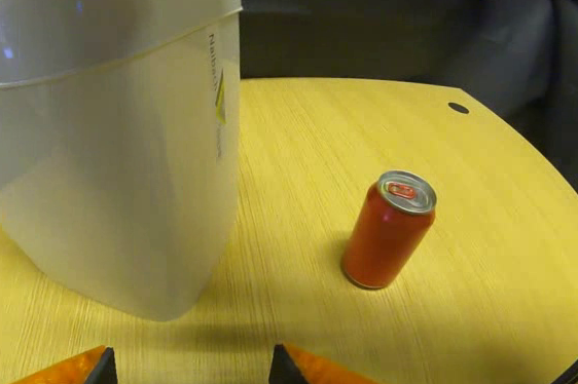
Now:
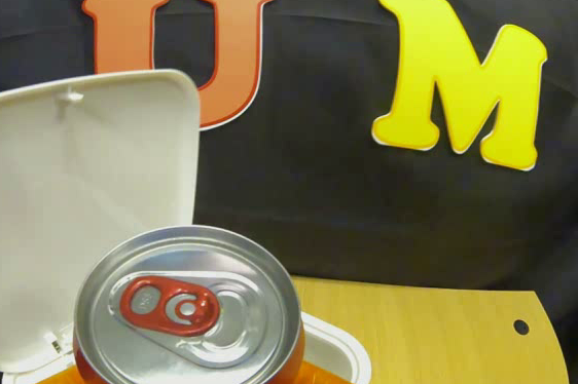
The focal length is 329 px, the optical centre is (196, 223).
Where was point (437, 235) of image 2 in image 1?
[325, 19]
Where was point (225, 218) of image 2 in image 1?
hidden
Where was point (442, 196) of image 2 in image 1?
out of view
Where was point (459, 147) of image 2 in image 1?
out of view
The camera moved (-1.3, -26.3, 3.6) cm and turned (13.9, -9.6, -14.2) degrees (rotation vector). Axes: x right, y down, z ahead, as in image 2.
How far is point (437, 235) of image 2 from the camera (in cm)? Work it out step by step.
In image 1: (325, 19)
Lens distortion: too large to triangulate
Depth by eye ≈ 47.3 cm
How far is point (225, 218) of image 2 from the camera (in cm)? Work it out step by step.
In image 1: hidden, so can't triangulate
Depth by eye ≈ 55.2 cm
